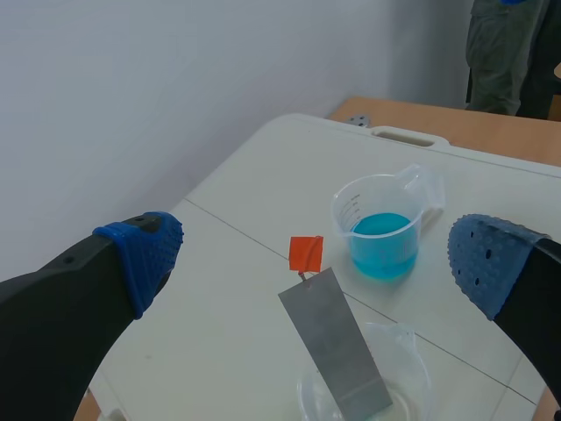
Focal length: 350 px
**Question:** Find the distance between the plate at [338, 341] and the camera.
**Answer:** 26.9 centimeters

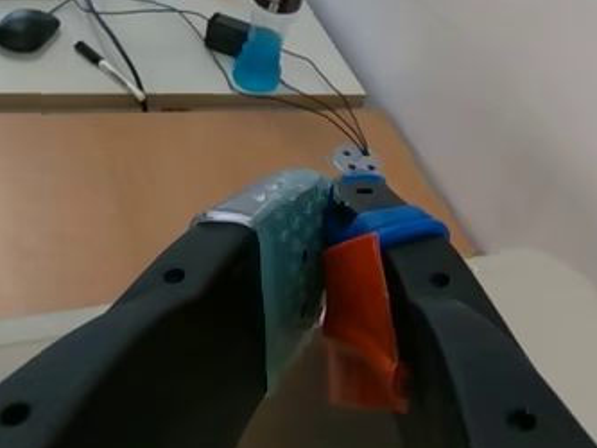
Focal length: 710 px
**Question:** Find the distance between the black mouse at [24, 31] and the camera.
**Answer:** 94.4 centimeters

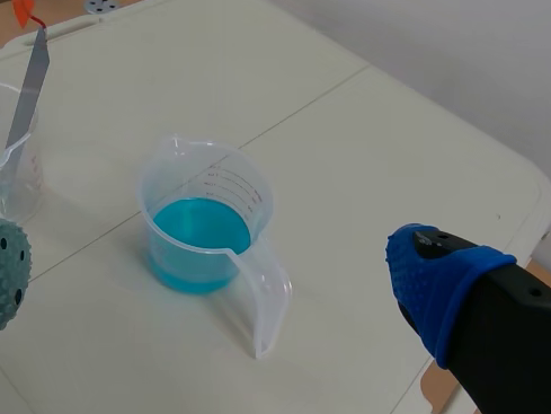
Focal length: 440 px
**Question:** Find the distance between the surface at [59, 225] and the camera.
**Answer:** 35.2 centimeters

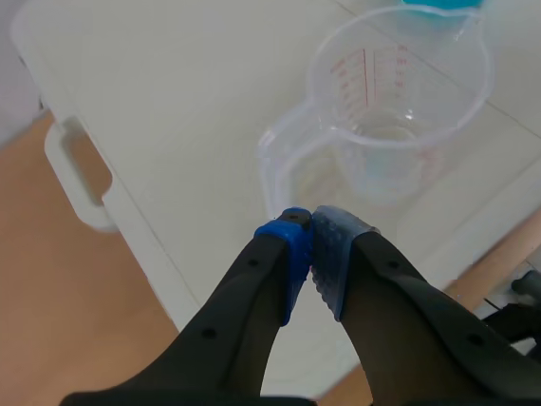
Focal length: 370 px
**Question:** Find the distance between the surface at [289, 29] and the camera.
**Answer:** 34.2 centimeters

